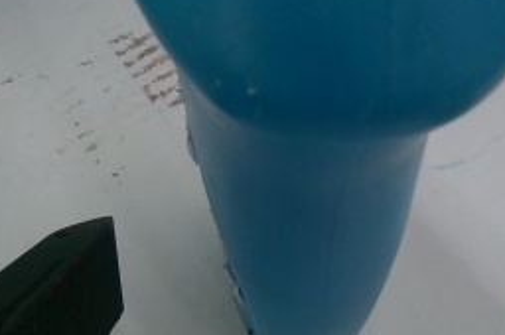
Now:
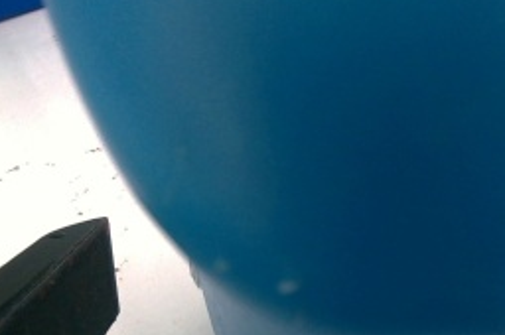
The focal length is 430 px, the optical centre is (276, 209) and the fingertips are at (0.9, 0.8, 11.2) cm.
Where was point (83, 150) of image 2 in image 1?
[75, 63]
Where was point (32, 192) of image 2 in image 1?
[29, 103]
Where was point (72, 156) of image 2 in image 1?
[64, 69]
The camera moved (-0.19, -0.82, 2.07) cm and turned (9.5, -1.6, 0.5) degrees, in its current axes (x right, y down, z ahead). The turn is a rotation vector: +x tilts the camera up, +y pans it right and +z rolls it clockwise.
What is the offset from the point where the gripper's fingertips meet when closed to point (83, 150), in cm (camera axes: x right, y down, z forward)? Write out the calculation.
Match in image 1: (75, 63)
Lens distortion: small, but the parallax is too slight for a reliable depth
Depth ≈ 24.4 cm
Right of the camera = (x − centre x) × depth / focal length = (83 − 276) × 24.4 / 430 = -11.0 cm
Down from the camera = (y − centre y) × depth / focal length = (150 − 209) × 24.4 / 430 = -3.3 cm
Offset = (right, down, depth) − fingertips = (-11.0, -3.3, 24.4) − (0.9, 0.8, 11.2) = (-11.9, -4.1, 13.2) cm
Would closing now pinch that exact spot? no
